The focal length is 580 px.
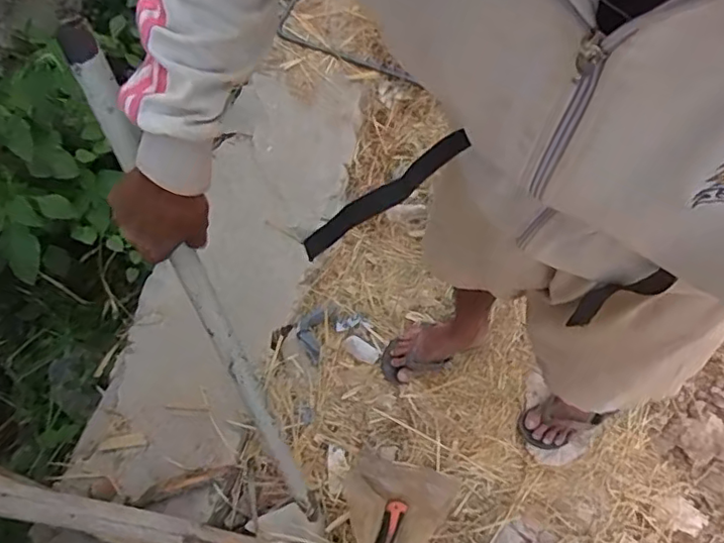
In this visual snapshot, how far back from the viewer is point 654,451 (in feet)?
4.219

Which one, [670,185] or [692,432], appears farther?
[692,432]

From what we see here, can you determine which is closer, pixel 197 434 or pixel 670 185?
pixel 670 185

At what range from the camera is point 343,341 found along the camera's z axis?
4.544ft

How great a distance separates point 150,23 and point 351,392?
3.329ft

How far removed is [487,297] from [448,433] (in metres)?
0.330

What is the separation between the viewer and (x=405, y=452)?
1.282 metres

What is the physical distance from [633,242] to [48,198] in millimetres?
1380

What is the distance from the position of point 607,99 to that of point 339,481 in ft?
3.873

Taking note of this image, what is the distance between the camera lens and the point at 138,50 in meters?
1.773

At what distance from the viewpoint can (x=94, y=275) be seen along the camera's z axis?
1.940 metres

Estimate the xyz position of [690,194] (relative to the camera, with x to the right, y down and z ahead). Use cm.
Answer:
(13.7, -3.2, 24.2)

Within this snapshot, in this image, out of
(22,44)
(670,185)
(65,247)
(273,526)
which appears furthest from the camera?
(65,247)

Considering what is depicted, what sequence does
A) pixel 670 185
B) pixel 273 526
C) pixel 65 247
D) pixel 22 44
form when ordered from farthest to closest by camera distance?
pixel 65 247 → pixel 22 44 → pixel 273 526 → pixel 670 185

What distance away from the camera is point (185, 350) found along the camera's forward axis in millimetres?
1332

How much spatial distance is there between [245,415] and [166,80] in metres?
0.945

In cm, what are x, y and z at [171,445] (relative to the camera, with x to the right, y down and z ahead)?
(-41.1, 37.6, 125.4)

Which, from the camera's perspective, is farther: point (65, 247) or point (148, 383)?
point (65, 247)

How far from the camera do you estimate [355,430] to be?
131.4 centimetres

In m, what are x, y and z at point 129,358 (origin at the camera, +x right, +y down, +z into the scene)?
(-0.528, 0.199, 1.324)

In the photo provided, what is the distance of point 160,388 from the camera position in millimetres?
1301

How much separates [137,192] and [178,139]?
0.288 ft

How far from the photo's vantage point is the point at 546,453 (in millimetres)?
1292
